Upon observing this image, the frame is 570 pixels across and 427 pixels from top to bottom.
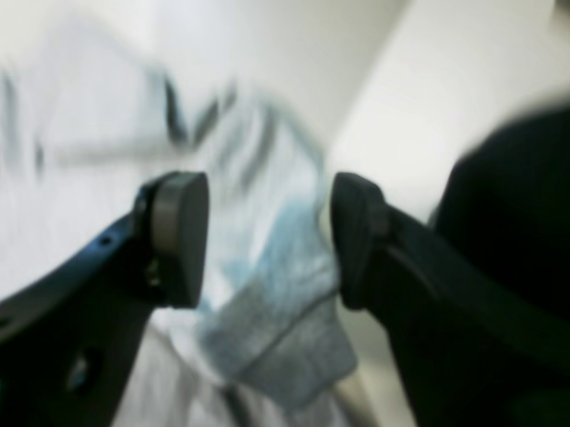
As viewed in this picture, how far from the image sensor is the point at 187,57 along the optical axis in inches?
8.54

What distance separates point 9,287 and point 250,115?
0.199 meters

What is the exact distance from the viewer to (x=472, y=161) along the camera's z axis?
164 mm

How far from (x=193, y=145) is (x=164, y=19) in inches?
4.36

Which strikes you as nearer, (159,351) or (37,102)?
(159,351)

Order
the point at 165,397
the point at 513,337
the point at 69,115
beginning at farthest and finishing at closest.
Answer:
the point at 69,115 > the point at 165,397 > the point at 513,337

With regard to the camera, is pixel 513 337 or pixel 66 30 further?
pixel 66 30

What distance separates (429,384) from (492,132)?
0.474 feet

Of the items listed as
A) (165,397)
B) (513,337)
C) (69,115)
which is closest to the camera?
(513,337)

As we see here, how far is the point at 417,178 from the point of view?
16.9 centimetres

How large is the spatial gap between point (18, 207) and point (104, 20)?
0.155 meters

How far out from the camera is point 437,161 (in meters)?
0.168

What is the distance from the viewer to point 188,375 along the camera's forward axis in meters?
0.161

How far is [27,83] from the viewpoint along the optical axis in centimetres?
24.7

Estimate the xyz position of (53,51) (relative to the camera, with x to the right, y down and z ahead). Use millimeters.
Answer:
(-185, -130, 248)

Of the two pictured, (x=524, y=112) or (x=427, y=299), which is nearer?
(x=427, y=299)

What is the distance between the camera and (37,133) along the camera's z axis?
23.3cm

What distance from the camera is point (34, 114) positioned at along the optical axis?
0.238 meters

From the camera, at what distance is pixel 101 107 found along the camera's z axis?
225 millimetres

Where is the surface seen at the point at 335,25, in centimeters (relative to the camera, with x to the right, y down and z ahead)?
(2.9, -11.1, 19.5)

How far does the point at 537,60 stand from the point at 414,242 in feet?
0.515

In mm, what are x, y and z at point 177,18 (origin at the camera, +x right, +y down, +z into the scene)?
(-77, -139, 226)

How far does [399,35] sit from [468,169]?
0.278ft
